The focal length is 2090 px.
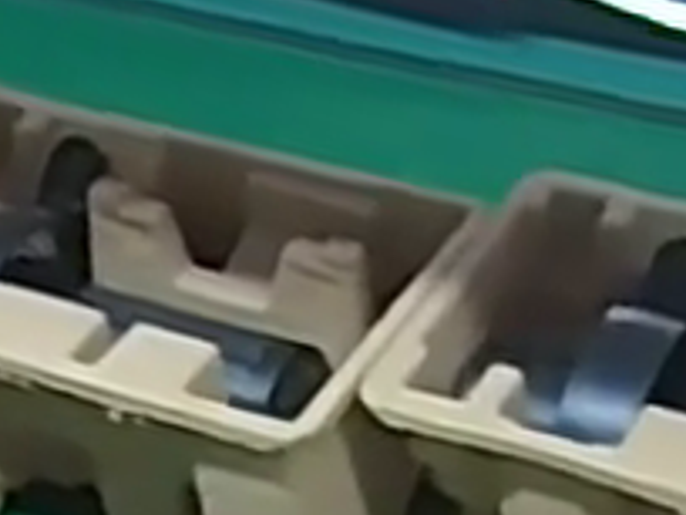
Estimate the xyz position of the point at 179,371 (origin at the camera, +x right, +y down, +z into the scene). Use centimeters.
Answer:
(-5.2, 3.6, 66.5)

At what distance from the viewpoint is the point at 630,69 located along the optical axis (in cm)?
108.1

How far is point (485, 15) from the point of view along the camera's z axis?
1.074m

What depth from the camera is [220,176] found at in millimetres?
773

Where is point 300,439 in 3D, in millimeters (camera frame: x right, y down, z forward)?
(-13, 56, 641)

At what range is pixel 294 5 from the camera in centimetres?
115.3

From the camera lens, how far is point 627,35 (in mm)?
1065

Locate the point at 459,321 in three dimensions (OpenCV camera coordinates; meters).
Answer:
(0.038, 0.021, 0.691)

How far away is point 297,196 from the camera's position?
772 mm

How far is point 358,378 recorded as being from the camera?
657 mm

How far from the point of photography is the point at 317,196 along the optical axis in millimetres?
772

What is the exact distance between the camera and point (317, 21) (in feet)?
3.794

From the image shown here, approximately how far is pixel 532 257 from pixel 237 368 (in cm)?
10.7
